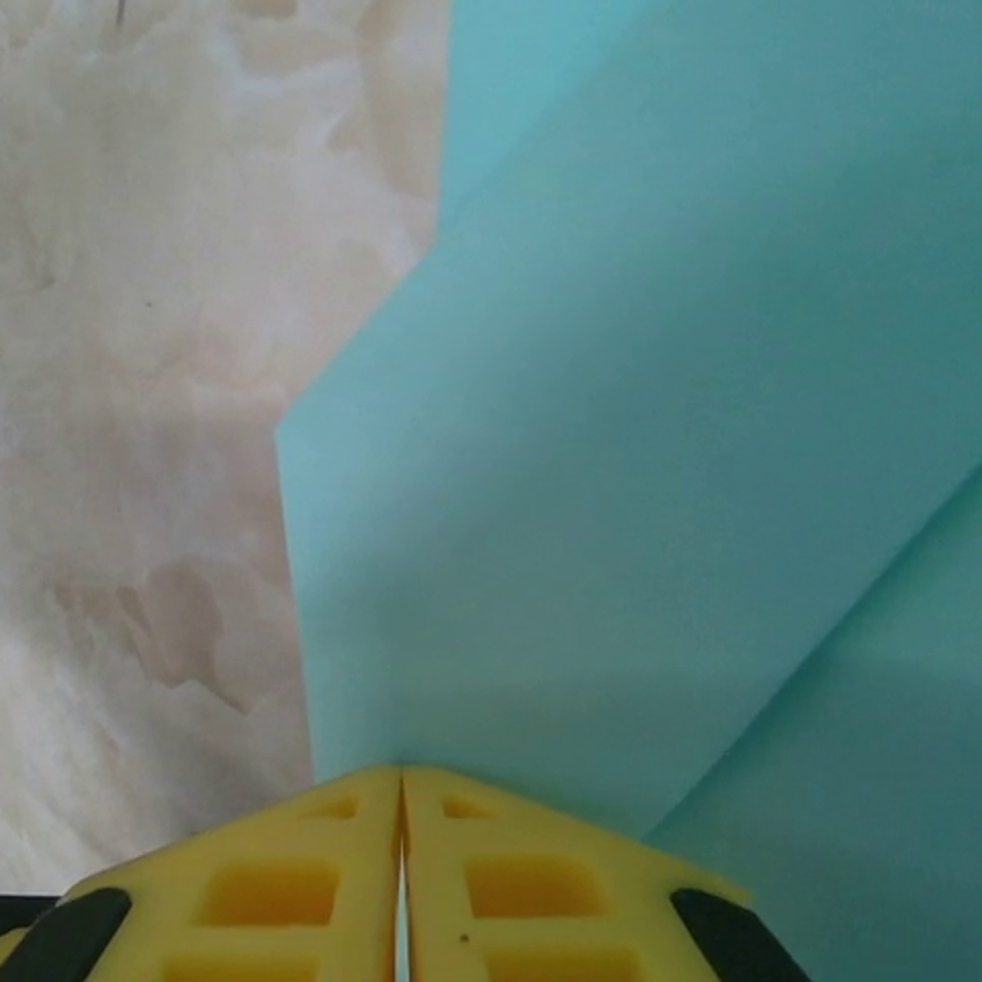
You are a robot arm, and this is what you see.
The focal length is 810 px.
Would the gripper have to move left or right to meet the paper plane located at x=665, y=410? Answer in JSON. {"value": "right"}
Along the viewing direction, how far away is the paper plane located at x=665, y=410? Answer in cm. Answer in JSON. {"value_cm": 7.2}
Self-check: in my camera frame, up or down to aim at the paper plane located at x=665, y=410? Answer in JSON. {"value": "up"}
